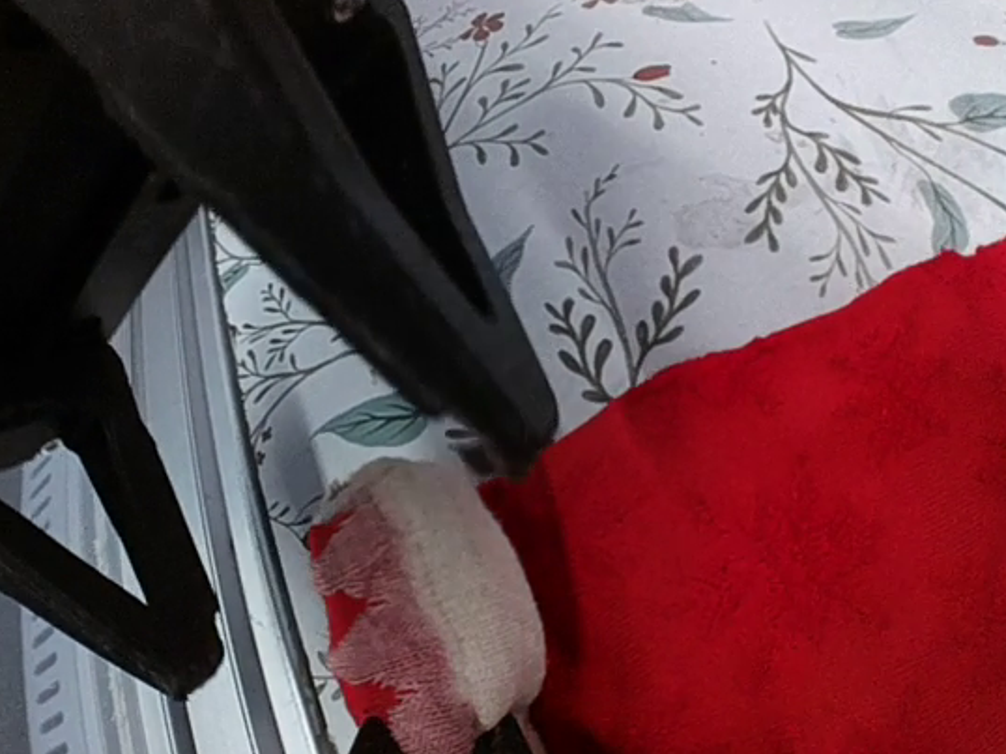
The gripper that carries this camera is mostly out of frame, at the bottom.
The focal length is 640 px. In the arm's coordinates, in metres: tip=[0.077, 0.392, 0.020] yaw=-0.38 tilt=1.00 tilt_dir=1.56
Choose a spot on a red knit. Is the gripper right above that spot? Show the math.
Red knit: at (773, 552)
Spot straight below the gripper: (441, 738)
Gap right in the image ≈ 0.054 m
Gap up in the image ≈ 0.025 m
Image right, in the arm's axes = (cos(yaw), sin(yaw)) = (cos(-0.38), sin(-0.38)) = (0.929, -0.371)
Image up, in the arm's axes = (-sin(yaw), cos(yaw)) = (0.371, 0.929)
Move = gap right · image right + gap up · image up = 0.054 · (0.929, -0.371) + 0.025 · (0.371, 0.929) = (0.059, 0.003) m
Goal = tip + move = (0.077, 0.392) + (0.059, 0.003) = (0.136, 0.395) m
Length of the move = √(0.059² + 0.003²) = 0.059 m
Lined up (within 0.02 m)? 0.059 ≥ 0.02, so no
